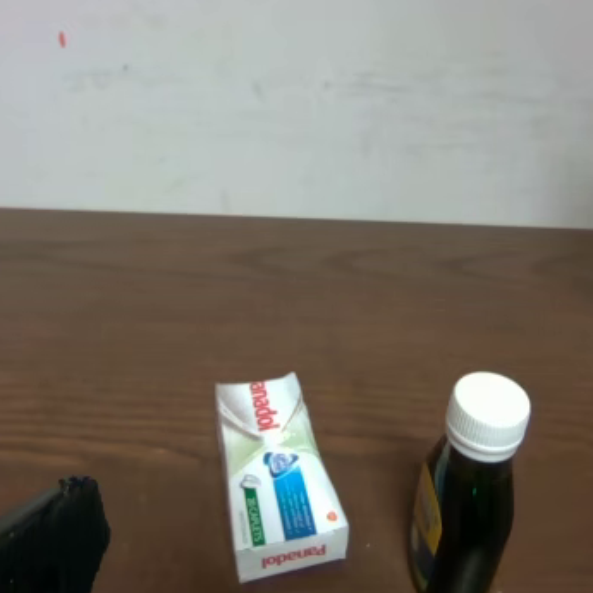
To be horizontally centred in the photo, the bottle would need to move left.
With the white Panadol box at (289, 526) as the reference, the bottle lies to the right in the picture.
